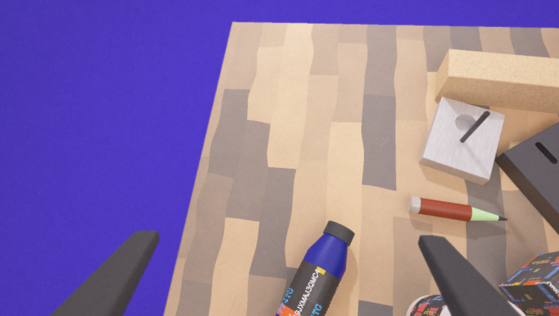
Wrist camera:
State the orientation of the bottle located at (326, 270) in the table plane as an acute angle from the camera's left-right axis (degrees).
62
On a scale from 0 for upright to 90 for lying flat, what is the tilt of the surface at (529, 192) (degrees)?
0
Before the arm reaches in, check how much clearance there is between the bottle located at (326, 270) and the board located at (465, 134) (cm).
11.6
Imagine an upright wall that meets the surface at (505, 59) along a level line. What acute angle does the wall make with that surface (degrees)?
90
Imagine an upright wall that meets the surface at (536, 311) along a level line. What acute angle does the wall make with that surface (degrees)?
0
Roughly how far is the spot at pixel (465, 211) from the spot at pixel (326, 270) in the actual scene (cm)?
15.8
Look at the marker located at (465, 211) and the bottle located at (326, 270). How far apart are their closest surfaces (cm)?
6.7
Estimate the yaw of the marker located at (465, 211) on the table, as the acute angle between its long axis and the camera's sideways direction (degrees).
11
